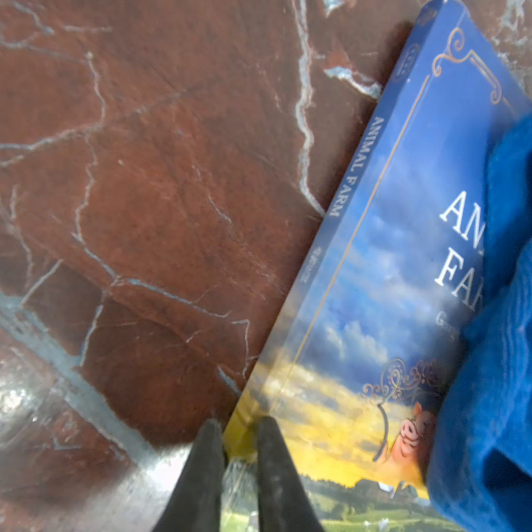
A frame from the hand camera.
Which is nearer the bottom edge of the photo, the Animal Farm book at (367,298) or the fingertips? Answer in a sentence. The fingertips are nearer the bottom of the photo than the Animal Farm book at (367,298).
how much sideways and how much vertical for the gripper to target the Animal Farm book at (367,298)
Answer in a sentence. To center the Animal Farm book at (367,298) on the tool axis, the gripper moves 45 mm to the right and 31 mm up.
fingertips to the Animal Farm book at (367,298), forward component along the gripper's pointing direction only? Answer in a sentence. Only counting the approach direction, the Animal Farm book at (367,298) is forward of the fingertip plane by 25 mm.
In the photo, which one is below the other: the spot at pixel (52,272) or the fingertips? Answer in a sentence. In the photo, the fingertips are below the spot at pixel (52,272).
